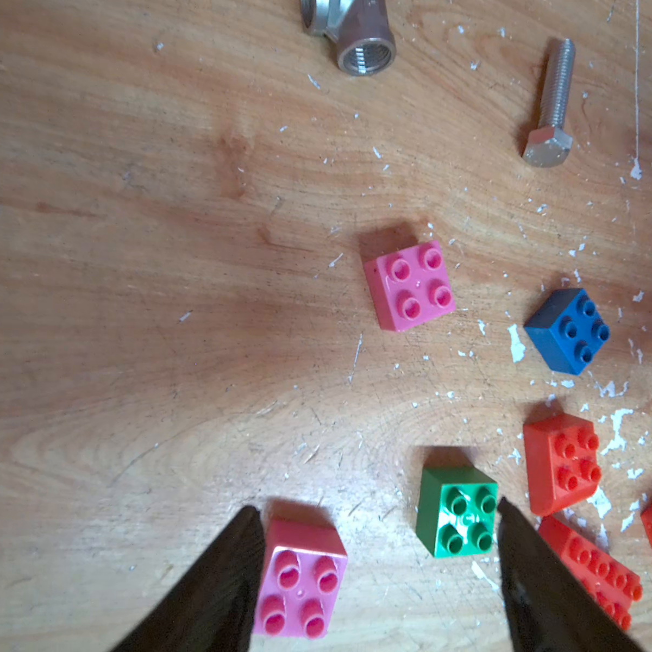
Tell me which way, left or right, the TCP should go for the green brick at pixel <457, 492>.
Right
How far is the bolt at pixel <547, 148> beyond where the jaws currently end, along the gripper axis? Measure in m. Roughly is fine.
0.14 meters
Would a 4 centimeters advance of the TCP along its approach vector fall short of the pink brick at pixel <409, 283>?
Yes
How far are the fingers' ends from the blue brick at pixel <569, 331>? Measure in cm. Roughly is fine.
15 centimeters
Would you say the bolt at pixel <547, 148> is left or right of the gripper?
Right
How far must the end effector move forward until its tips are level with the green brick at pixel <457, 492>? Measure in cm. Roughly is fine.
5 centimeters
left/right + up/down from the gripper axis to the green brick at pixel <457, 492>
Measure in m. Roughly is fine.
Right by 0.04 meters; down by 0.05 meters
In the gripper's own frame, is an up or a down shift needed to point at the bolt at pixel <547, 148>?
Up
